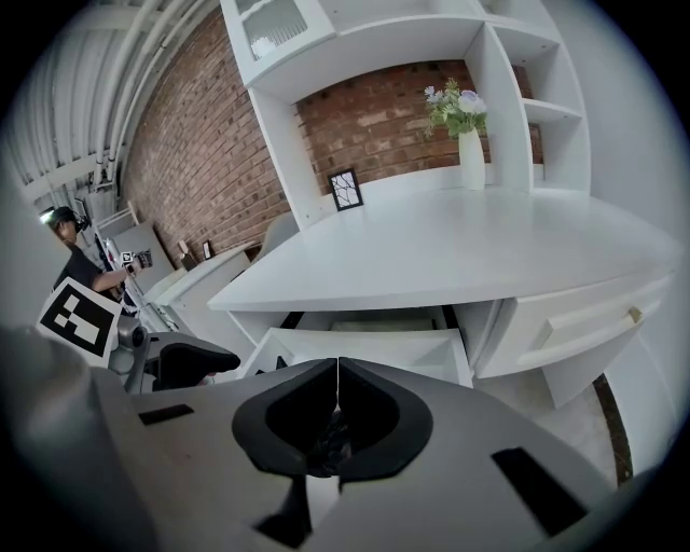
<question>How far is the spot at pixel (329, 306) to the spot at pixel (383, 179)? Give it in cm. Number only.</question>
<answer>59</answer>
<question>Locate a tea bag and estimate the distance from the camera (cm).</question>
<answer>not visible</answer>
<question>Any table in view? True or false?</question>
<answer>true</answer>
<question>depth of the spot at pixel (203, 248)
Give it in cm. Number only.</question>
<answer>114</answer>
